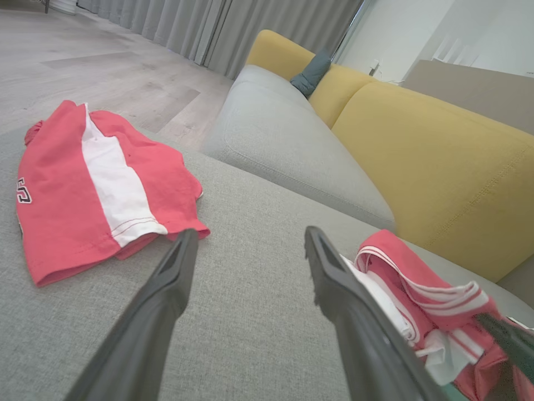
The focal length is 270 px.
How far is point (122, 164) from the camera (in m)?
0.256
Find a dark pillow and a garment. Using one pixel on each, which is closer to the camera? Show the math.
Dark pillow: at (307, 79), depth ≈ 229.6 cm
Garment: at (109, 191), depth ≈ 22.5 cm
Comparison: 22.5 < 229.6
Closer to the camera: garment
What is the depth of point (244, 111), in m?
0.891
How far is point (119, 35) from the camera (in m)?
2.712
